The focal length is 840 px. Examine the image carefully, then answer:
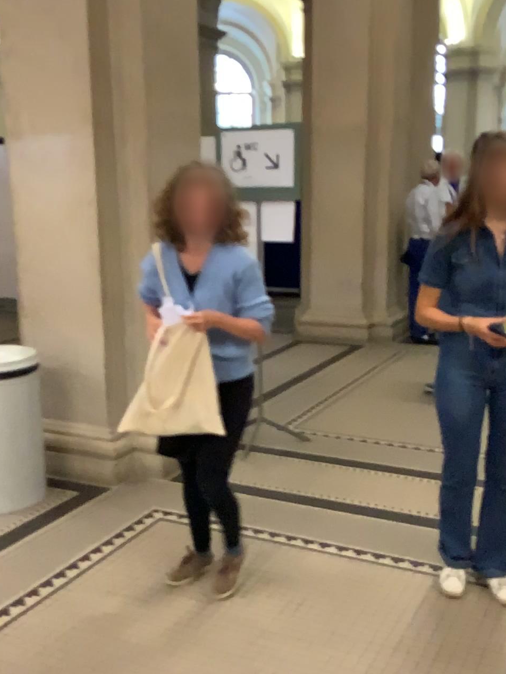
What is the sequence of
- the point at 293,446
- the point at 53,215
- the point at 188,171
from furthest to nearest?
the point at 293,446 → the point at 53,215 → the point at 188,171

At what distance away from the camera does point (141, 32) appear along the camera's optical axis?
4.05 meters

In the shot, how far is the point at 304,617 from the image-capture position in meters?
2.94

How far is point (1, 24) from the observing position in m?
4.19

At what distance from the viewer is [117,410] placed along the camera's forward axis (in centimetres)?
422

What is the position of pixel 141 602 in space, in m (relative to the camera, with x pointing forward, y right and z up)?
(3.05, -0.41, -0.98)

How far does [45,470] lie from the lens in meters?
4.34

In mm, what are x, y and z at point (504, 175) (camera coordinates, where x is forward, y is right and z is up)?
(2776, 820, 526)

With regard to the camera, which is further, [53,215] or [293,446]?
[293,446]

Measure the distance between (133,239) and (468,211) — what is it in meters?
1.83

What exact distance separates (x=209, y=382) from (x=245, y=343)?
185 mm

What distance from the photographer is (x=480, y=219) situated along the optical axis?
2880mm

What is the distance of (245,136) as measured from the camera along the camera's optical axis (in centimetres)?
468

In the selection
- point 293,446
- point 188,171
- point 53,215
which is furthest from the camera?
point 293,446

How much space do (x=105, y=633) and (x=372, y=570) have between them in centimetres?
109

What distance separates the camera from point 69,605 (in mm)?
3030

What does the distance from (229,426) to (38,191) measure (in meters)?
1.91

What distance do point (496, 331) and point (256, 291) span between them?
82cm

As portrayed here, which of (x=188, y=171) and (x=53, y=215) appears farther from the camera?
(x=53, y=215)

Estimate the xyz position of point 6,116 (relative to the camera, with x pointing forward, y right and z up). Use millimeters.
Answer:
(4306, -1258, 1125)

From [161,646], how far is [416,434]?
2.51 metres

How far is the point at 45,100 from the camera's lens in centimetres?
411
